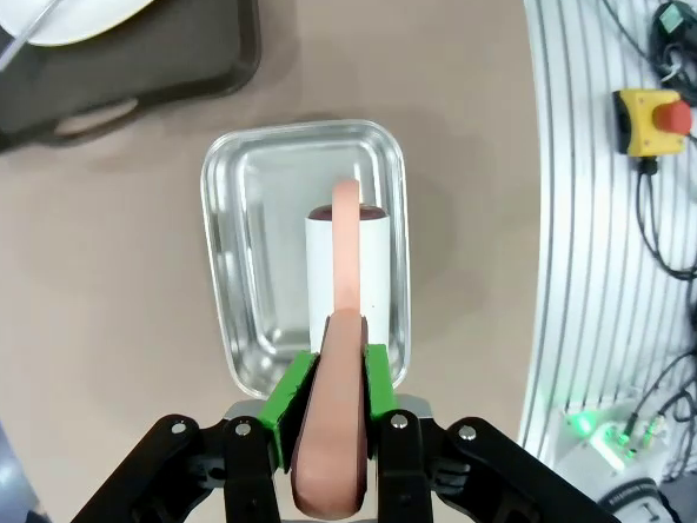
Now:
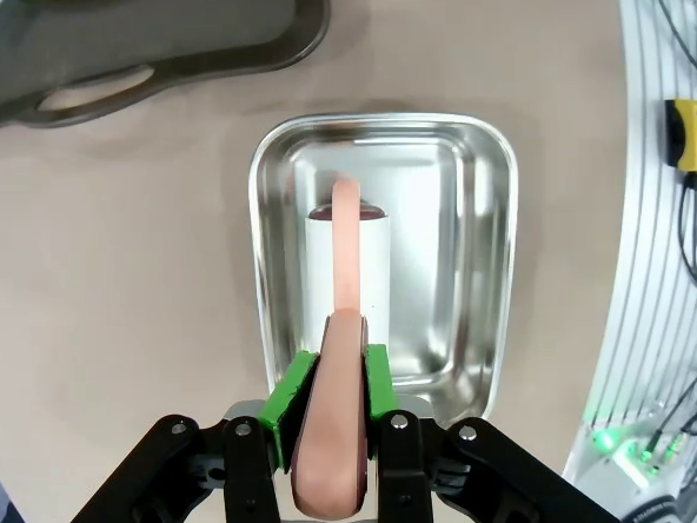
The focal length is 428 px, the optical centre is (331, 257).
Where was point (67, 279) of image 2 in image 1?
[77, 266]
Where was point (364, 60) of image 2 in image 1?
[296, 83]
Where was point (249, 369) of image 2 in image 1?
[219, 336]
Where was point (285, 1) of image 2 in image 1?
[234, 42]
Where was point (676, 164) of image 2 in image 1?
[626, 151]
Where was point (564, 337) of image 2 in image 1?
[493, 307]
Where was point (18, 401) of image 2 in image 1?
[34, 374]
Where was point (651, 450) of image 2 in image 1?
[629, 434]
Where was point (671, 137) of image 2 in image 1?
[620, 126]
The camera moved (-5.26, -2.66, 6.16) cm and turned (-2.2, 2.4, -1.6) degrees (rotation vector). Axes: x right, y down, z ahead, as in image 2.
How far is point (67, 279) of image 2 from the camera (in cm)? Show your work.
Same point in image 1: (77, 266)
Lens distortion: too large to triangulate
Depth by eye ≈ 26.0 cm
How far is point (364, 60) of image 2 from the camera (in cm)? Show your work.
Same point in image 1: (296, 83)
Lens distortion: too large to triangulate
Depth by eye ≈ 22.6 cm
